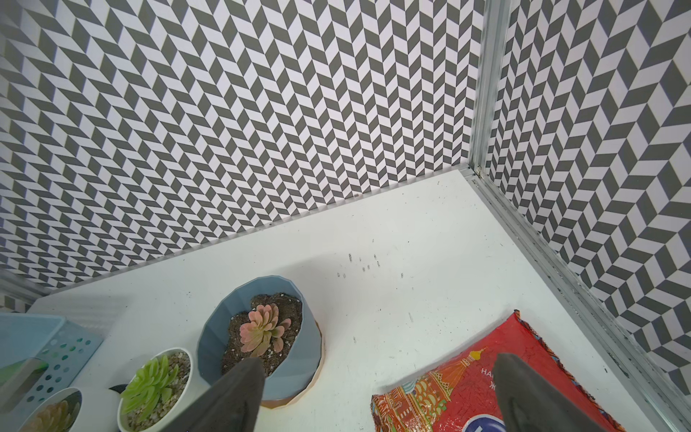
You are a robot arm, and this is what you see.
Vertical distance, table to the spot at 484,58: 21.0 cm
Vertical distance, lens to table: 38.6 cm
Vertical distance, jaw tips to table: 28.4 cm
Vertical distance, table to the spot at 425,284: 0.0 cm
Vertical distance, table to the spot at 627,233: 8.6 cm
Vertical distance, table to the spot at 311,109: 20.8 cm
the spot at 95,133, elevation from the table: 26.9 cm
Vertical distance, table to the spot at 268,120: 21.2 cm
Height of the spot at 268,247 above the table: 0.0 cm
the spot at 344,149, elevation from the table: 11.1 cm
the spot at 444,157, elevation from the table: 1.7 cm
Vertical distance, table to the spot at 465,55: 21.9 cm
